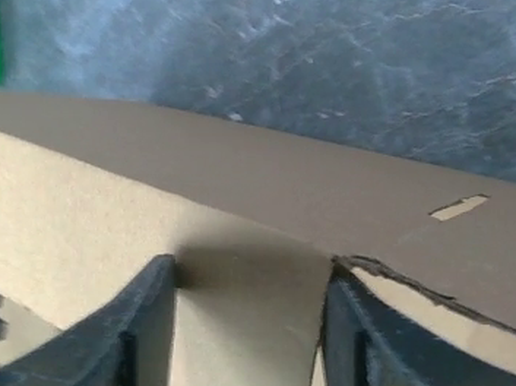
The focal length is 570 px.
| the cardboard at (43,196) fingertip range (inches) | 3 |
